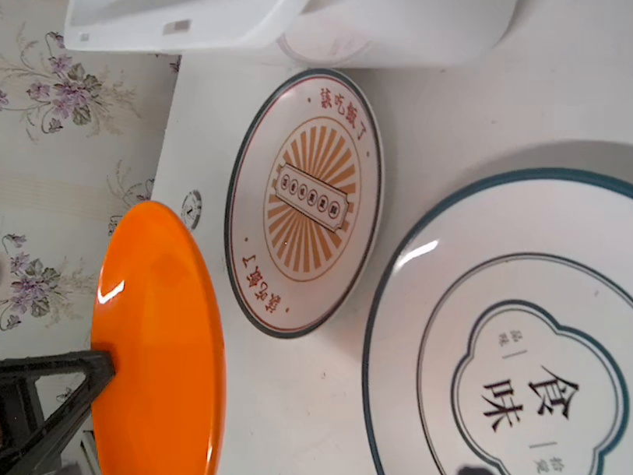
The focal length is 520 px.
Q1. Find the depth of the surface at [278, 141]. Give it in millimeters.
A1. 409

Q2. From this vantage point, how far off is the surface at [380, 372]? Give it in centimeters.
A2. 29.7

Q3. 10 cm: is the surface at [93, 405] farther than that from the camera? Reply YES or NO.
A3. YES.

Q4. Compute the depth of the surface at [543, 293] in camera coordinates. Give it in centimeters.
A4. 24.4

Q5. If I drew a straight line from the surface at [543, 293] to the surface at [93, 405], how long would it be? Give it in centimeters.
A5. 25.1

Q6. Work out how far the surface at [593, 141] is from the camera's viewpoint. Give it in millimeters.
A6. 239

